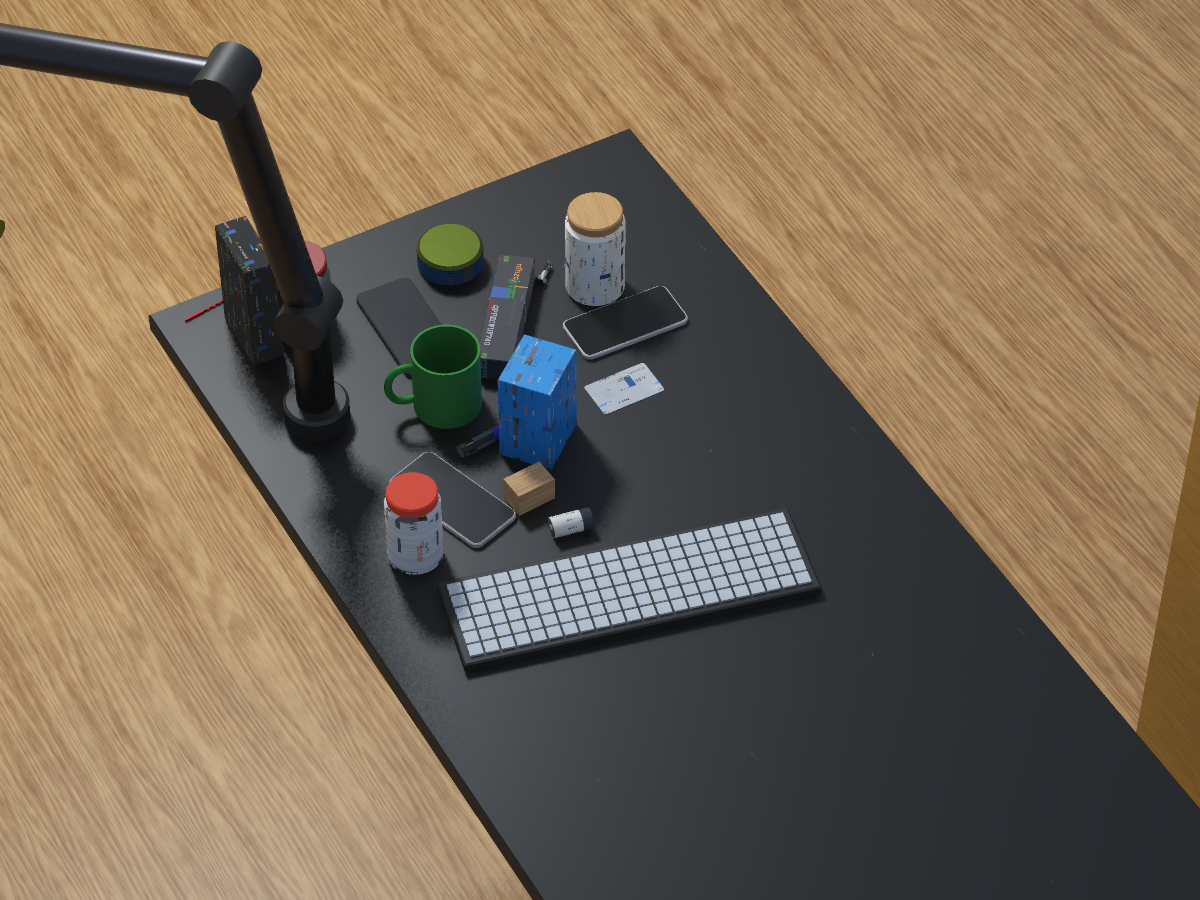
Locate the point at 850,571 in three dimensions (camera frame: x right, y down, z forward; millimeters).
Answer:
(297, 144, 4221)

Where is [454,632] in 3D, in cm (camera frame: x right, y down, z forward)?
(-16.9, 21.2, 414.1)

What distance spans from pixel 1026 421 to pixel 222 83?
2018mm

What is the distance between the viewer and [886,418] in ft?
18.437

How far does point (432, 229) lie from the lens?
14.946 ft

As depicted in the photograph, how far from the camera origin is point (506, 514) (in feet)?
14.004

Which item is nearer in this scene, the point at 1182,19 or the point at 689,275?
the point at 689,275

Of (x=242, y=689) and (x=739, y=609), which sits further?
(x=242, y=689)

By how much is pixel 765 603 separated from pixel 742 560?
63mm

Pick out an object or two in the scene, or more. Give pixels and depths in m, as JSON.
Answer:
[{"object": "battery", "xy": [571, 522], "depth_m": 4.241}, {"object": "phone", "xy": [625, 322], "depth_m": 4.483}]

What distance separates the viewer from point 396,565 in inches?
165.66

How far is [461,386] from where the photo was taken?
4323 millimetres

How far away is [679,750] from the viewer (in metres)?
4.043

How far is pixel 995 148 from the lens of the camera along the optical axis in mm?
6035

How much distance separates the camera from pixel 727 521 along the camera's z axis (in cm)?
425.4

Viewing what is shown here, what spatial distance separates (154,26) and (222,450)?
3.337ft

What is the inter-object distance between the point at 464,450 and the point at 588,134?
5.958ft

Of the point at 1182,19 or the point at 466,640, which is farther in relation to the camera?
the point at 1182,19
